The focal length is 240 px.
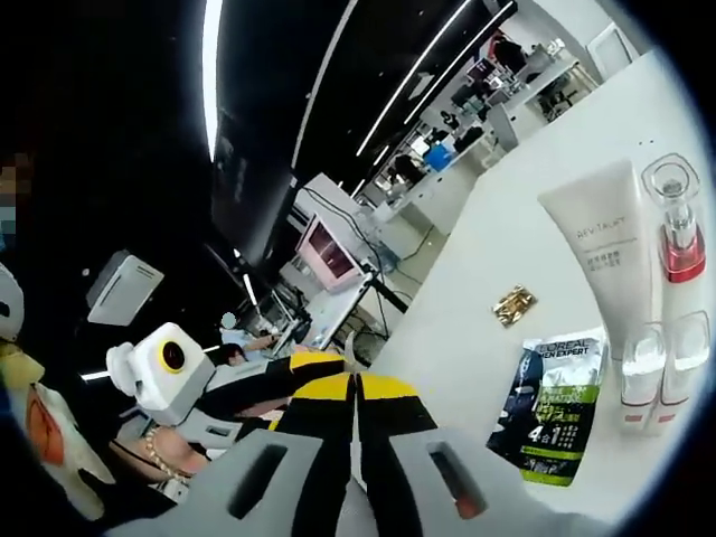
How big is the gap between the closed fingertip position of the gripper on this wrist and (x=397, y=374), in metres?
0.36

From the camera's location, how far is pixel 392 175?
501.3 cm

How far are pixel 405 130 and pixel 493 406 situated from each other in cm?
588.6

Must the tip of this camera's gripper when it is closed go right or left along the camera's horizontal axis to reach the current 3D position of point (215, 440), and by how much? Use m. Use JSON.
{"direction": "left", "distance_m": 0.104}

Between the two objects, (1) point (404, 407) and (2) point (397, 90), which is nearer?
(1) point (404, 407)

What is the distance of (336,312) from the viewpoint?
705mm

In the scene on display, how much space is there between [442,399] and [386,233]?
357.8 centimetres

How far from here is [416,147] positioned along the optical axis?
16.052 ft

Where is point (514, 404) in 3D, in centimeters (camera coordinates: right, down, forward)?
(17.2, 14.6, 18.1)

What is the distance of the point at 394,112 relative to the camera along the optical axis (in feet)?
15.50

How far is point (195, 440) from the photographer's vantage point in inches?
4.14

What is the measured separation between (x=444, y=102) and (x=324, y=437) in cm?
614.5

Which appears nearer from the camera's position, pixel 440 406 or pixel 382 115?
pixel 440 406

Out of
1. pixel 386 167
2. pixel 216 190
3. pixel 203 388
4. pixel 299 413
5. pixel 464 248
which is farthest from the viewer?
pixel 386 167

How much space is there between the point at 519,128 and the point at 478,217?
1.66 m

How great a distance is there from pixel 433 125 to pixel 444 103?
2.208 ft

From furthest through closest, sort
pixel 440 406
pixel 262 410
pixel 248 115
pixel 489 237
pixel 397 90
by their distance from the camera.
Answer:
pixel 397 90 → pixel 248 115 → pixel 489 237 → pixel 440 406 → pixel 262 410

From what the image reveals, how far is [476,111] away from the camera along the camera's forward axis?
396.2cm

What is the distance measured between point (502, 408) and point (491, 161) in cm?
267.8

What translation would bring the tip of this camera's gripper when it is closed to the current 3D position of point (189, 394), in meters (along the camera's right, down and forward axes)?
(-0.142, 0.044, 0.007)

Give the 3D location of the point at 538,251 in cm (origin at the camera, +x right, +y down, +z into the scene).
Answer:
(31.8, -3.2, 31.8)

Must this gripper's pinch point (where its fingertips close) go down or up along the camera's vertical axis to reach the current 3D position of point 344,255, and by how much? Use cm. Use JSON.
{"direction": "up", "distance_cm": 9.7}

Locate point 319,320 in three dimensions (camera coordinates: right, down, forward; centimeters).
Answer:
(-12.5, 18.1, 82.4)

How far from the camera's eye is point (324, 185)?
4.74 m

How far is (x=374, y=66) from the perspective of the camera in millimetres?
2798

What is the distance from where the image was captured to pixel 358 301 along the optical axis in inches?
25.77
